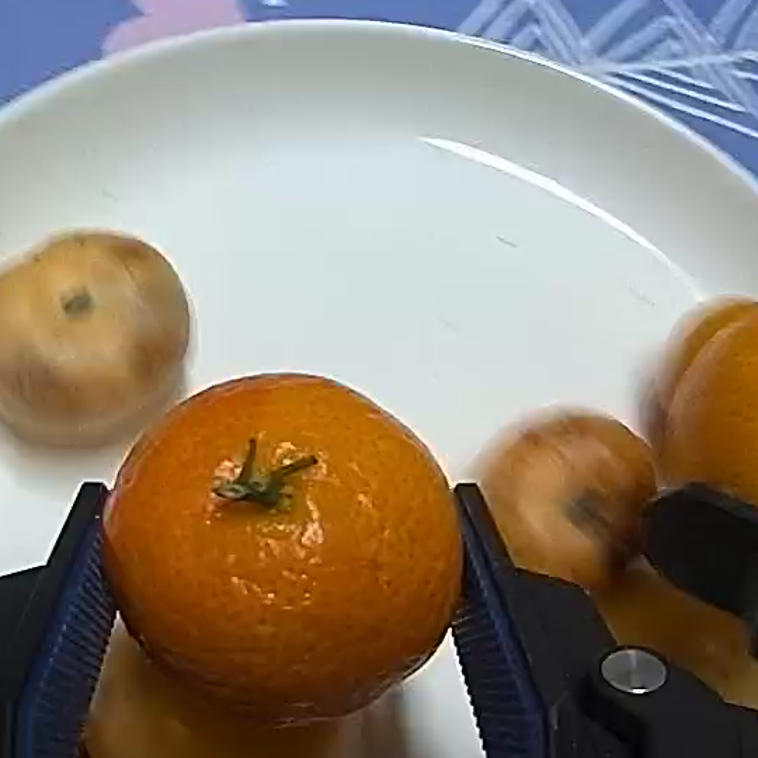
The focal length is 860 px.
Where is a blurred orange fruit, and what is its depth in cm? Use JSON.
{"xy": [201, 750], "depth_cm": 11.3}
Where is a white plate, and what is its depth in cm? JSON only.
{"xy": [362, 232], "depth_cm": 21.7}
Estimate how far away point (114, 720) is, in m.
0.12
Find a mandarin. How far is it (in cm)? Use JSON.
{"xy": [284, 549], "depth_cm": 8.9}
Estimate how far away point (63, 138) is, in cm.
19.7
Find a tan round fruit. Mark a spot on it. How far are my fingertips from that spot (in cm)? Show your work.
Where the fingertips would meet: pixel (282, 511), depth: about 13.1 cm
Tan round fruit: pixel (79, 331), depth: about 15.9 cm
Ahead = object depth - fingertip depth = 15.9 - 13.1 = 2.8 cm
Right of the fingertips: about -3.8 cm
Down from the fingertips: about -2.6 cm
Total distance = sqrt(ahead^2 + right^2 + down^2) = sqrt(2.8^2 + (-3.8)^2 + (-2.6)^2) = 5.4 cm
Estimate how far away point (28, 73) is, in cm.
25.2
